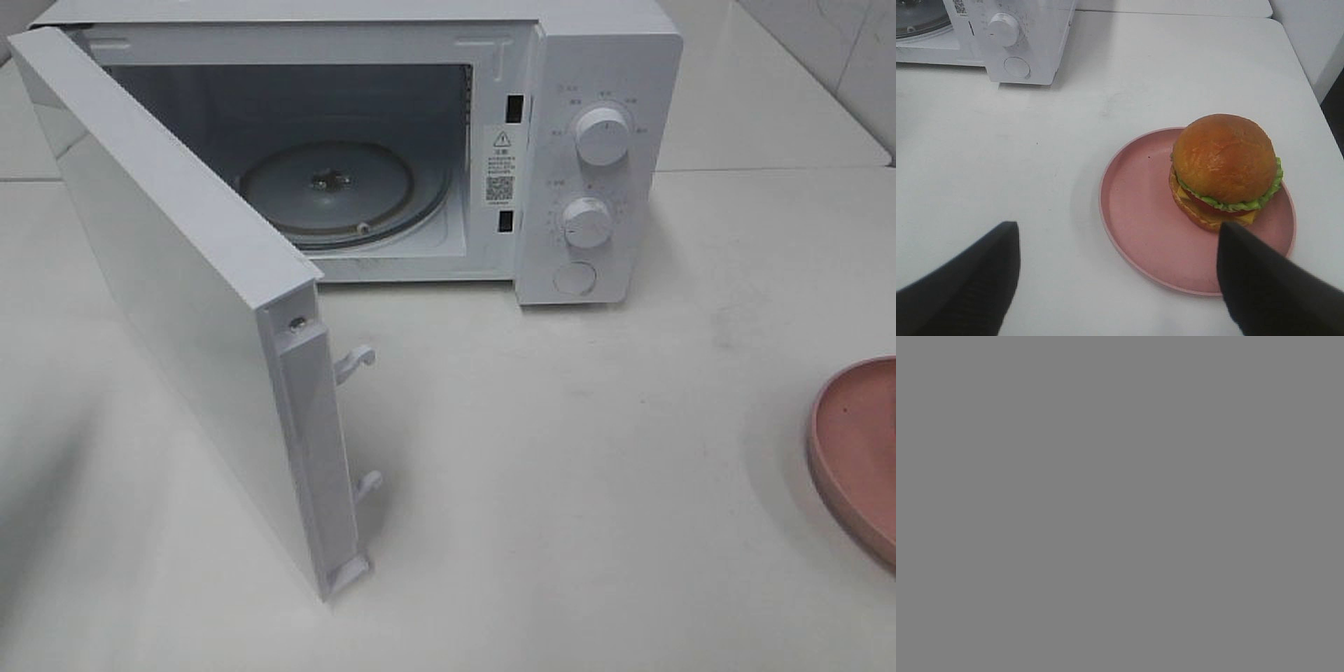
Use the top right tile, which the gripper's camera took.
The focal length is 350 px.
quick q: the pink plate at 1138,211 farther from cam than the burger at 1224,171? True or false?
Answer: true
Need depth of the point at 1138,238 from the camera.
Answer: approx. 37.3 centimeters
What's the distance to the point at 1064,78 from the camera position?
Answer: approx. 55.2 centimeters
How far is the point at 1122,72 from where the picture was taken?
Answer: approx. 56.5 centimeters
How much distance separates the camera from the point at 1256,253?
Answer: approx. 9.6 centimeters
